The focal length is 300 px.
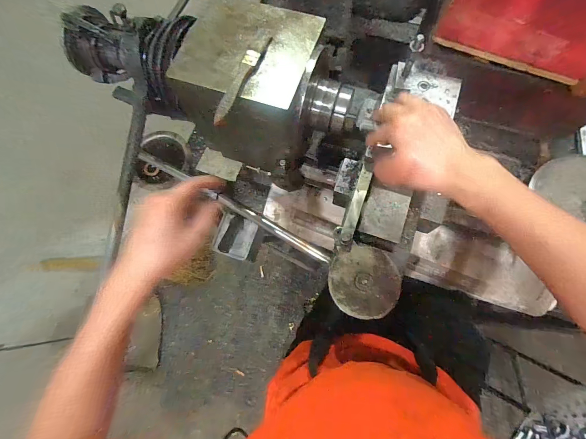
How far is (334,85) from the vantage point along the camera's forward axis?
1.396 ft

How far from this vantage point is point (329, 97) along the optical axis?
417mm

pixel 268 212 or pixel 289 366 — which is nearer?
pixel 289 366

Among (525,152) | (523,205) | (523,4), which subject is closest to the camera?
(523,205)

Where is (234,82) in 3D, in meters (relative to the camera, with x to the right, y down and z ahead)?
(-0.074, -0.171, 0.371)

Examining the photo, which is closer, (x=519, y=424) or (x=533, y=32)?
(x=533, y=32)

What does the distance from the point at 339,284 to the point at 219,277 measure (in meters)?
0.988

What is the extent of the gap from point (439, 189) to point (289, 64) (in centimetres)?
24.7

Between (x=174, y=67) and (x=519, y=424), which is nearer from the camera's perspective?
(x=174, y=67)

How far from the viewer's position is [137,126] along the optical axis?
45.8 centimetres

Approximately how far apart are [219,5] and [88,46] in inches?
9.56

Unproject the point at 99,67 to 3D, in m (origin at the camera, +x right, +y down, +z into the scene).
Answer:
(-0.335, -0.262, 0.514)

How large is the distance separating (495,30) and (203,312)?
4.223ft

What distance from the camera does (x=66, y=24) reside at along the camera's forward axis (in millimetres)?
461

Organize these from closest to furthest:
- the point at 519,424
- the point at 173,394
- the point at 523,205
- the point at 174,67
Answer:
1. the point at 523,205
2. the point at 174,67
3. the point at 519,424
4. the point at 173,394

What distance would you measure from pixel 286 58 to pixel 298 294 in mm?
1055

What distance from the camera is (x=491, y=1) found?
1.429 ft

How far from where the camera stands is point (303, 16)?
1.316 feet

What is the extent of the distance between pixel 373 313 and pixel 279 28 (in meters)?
0.408

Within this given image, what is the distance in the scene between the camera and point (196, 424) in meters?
1.137

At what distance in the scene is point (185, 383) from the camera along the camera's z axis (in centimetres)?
117.1

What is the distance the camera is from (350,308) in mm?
414

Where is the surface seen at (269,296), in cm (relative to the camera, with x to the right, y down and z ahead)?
(-10.3, 33.9, 129.7)
